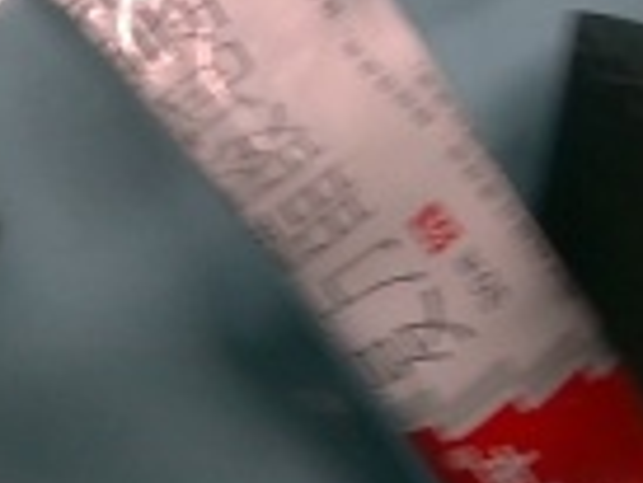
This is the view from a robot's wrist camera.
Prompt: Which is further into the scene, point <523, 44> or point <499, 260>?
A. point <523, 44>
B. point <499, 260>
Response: A

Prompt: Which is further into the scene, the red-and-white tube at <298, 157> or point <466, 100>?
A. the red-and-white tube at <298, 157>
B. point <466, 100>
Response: B

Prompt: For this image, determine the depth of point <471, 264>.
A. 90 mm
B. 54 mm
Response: A

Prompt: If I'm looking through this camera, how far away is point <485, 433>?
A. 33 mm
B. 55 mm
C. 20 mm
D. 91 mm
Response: D

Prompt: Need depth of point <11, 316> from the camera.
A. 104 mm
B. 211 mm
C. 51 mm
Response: A

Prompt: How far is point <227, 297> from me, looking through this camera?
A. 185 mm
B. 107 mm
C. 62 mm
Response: B

